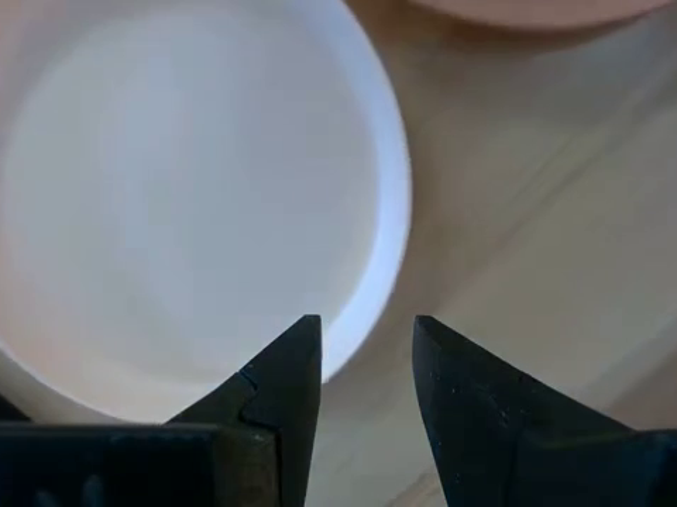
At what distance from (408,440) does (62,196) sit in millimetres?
179

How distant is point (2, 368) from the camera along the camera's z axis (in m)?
0.212

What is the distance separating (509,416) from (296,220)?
0.128 m

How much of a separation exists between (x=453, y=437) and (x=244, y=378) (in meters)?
0.038

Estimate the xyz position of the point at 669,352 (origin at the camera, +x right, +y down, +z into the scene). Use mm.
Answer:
(127, 38, 176)

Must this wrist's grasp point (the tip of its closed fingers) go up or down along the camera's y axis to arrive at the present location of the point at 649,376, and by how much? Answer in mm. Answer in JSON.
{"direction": "down", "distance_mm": 28}

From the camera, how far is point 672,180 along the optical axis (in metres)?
0.161

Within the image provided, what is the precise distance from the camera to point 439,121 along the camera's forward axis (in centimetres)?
16.4

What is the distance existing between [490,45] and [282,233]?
0.100 metres

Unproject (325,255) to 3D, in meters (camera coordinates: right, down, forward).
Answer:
(-0.005, 0.001, 0.181)

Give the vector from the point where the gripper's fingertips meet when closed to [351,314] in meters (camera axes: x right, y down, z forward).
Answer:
(-0.003, 0.003, 0.064)

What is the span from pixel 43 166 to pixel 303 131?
11.0 cm

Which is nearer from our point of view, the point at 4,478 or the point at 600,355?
the point at 4,478

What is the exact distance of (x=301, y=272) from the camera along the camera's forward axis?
184mm

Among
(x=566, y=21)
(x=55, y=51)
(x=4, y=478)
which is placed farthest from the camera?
(x=55, y=51)

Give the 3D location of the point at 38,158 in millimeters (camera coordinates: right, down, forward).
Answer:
(-123, -39, 184)

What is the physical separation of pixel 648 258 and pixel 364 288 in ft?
0.344

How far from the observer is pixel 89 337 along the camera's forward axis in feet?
0.663

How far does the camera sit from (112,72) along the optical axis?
0.565ft

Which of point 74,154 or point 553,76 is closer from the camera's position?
point 553,76

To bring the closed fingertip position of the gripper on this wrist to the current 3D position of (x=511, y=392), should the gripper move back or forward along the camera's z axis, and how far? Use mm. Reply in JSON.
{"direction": "back", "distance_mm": 41}

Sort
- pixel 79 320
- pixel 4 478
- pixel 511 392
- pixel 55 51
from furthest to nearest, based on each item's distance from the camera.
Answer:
pixel 79 320
pixel 55 51
pixel 511 392
pixel 4 478

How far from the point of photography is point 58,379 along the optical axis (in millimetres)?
191

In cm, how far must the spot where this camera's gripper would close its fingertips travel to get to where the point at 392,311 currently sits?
7.6

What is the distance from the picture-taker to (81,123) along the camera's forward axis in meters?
0.178

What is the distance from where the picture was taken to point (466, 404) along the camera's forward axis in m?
0.075

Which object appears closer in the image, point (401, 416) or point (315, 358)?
point (315, 358)
